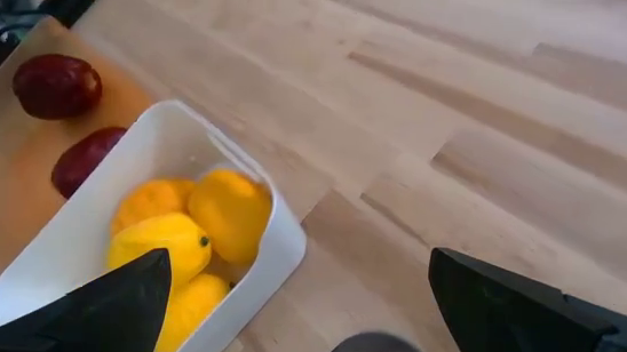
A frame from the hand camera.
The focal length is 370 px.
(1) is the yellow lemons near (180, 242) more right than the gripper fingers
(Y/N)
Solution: N.
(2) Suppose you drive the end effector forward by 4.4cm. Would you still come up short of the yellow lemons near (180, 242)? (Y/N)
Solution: Y.
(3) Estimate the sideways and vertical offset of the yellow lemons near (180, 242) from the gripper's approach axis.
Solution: 6.6cm to the left, 4.4cm down.
